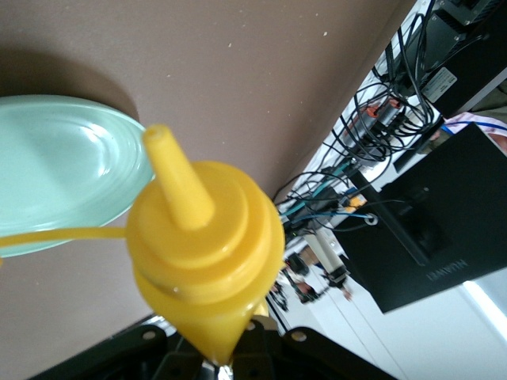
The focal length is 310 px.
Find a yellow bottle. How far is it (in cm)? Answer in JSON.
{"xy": [204, 233], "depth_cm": 8.4}
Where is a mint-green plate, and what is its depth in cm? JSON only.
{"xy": [74, 165], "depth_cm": 28.7}
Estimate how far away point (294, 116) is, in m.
0.461
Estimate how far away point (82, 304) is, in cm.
59.4
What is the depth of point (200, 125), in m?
0.354
